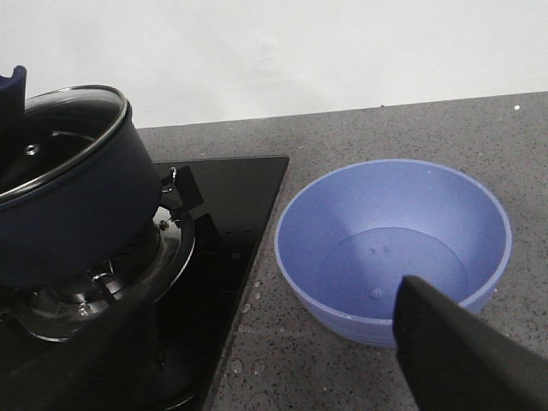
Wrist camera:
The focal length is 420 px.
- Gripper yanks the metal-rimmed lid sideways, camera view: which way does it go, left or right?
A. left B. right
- B
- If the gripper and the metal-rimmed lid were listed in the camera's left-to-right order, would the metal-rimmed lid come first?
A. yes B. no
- A
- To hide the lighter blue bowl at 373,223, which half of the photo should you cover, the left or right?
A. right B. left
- A
